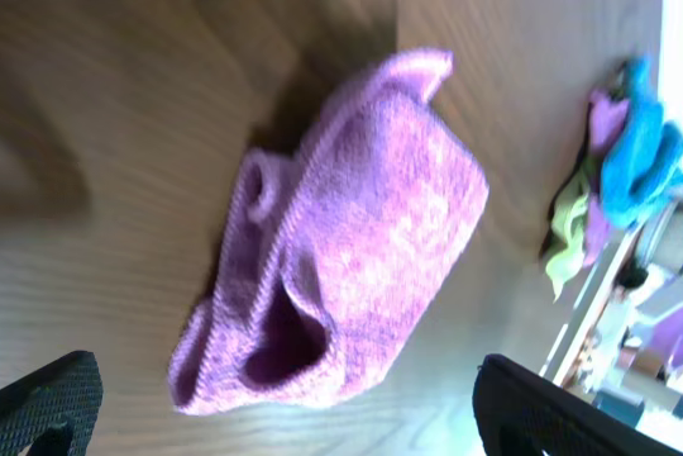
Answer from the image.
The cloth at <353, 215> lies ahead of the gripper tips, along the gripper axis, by 2.6 inches.
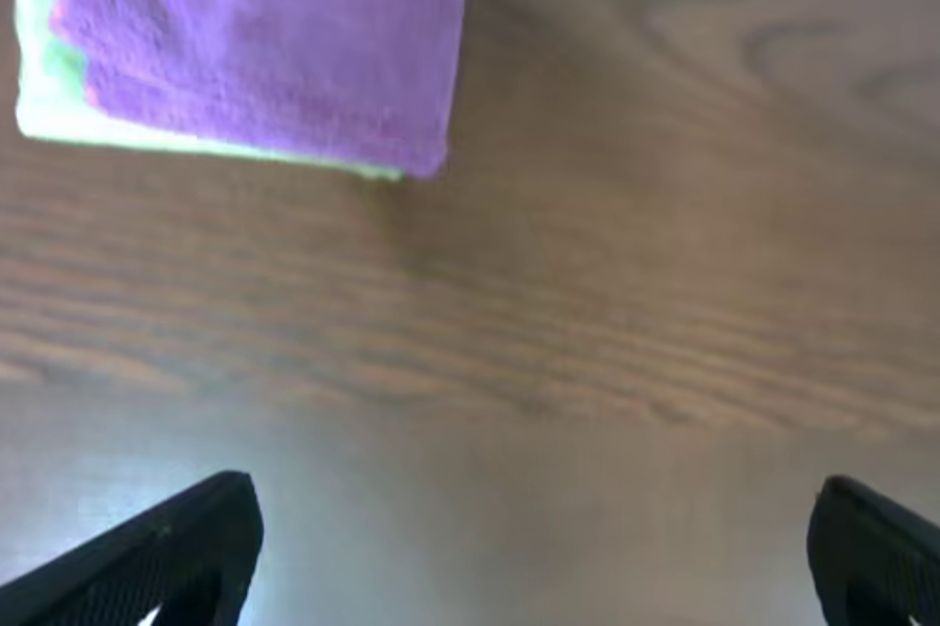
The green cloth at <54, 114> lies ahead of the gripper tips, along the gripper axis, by 6.8 inches.
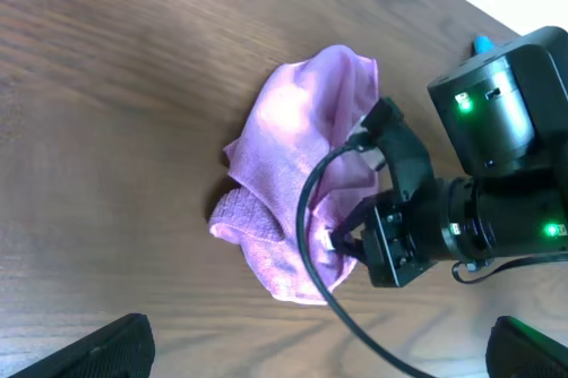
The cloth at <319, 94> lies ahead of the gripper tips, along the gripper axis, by 12.6 inches.
